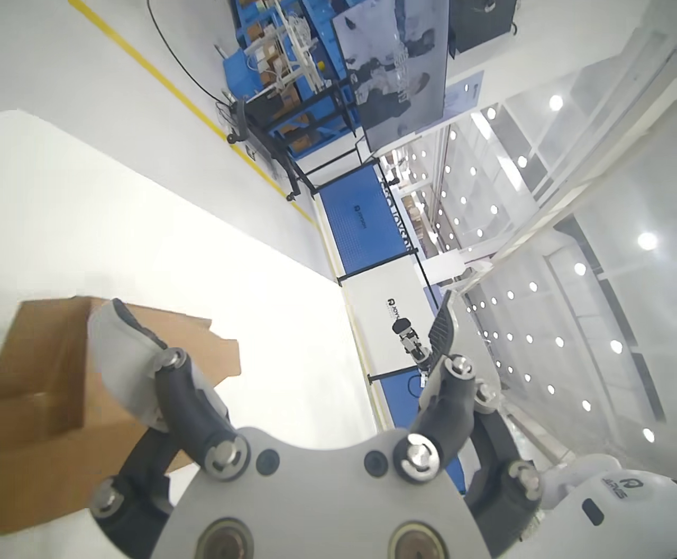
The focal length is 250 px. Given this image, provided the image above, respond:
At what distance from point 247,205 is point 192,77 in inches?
40.49

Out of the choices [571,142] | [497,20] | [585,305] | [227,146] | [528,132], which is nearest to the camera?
[227,146]

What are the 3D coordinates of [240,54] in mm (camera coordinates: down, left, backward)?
(-2361, 849, -2467)

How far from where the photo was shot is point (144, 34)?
1.392 meters

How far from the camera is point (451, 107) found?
119.73 inches

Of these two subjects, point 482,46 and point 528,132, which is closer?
point 482,46

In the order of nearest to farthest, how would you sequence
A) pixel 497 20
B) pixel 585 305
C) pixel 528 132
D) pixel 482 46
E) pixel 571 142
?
pixel 497 20 → pixel 482 46 → pixel 571 142 → pixel 528 132 → pixel 585 305

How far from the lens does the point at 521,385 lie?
6.272 meters

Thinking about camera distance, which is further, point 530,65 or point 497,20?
point 530,65

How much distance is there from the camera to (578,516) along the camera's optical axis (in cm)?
36.9

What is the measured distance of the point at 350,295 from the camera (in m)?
3.611

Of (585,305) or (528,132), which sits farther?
(585,305)

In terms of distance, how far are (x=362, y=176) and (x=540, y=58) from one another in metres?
2.406

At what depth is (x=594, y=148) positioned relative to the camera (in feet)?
9.898

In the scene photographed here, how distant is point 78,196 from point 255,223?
180.1 centimetres

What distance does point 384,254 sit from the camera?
347.7 centimetres

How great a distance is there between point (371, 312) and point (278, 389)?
3115 mm

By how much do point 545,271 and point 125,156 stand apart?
661.3 cm

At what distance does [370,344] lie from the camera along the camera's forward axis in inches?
134.16

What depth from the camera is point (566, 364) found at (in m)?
5.024

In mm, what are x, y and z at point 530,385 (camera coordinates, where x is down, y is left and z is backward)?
(2561, -5240, -6119)

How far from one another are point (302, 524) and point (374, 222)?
12.286ft

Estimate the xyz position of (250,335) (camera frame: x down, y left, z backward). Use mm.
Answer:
(83, 117, -406)
